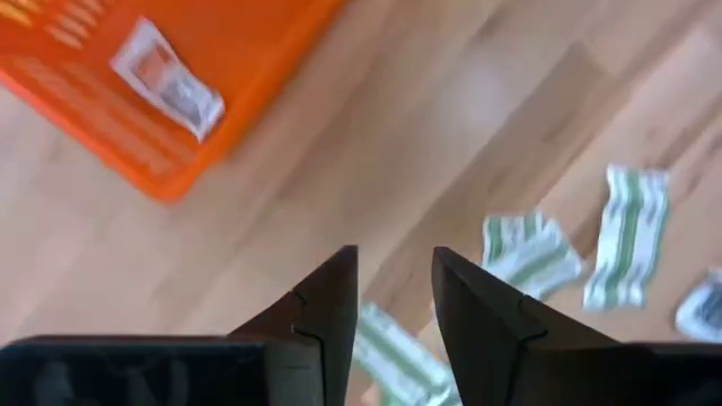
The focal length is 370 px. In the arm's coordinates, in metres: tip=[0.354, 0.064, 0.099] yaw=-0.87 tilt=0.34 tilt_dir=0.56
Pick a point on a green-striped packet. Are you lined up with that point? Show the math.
Green-striped packet: pixel (637, 206)
Spot straight below the gripper: (373, 238)
Offset right in the picture ≈ 0.147 m
Offset up in the picture ≈ 0.017 m
Picture right, in the arm's axes = (cos(yaw), sin(yaw)) = (cos(-0.87), sin(-0.87)) = (0.645, -0.764)
Picture up, in the arm's axes = (-sin(yaw), cos(yaw)) = (0.764, 0.645)
Move = offset right * picture right + offset up * picture up = 0.147 * (0.645, -0.764) + 0.017 * (0.764, 0.645) = (0.108, -0.101) m
Target = tip + move = (0.354, 0.064) + (0.108, -0.101) = (0.462, -0.037) m
Distance to move = sqrt(0.108^2 + (-0.101)^2) = 0.148 m
Lined up (within 0.02 m)? 0.148 >= 0.02, so no
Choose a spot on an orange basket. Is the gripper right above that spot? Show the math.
Orange basket: pixel (241, 41)
Spot straight below the gripper: (373, 238)
Offset right in the picture ≈ -0.070 m
Offset up in the picture ≈ 0.105 m
Picture right, in the arm's axes = (cos(yaw), sin(yaw)) = (cos(-0.87), sin(-0.87)) = (0.645, -0.764)
Picture up, in the arm's axes = (-sin(yaw), cos(yaw)) = (0.764, 0.645)
Move = offset right * picture right + offset up * picture up = -0.070 * (0.645, -0.764) + 0.105 * (0.764, 0.645) = (0.035, 0.121) m
Target = tip + move = (0.354, 0.064) + (0.035, 0.121) = (0.389, 0.185) m
Distance to move = sqrt(0.035^2 + 0.121^2) = 0.126 m
Lined up (within 0.02 m)? 0.126 >= 0.02, so no
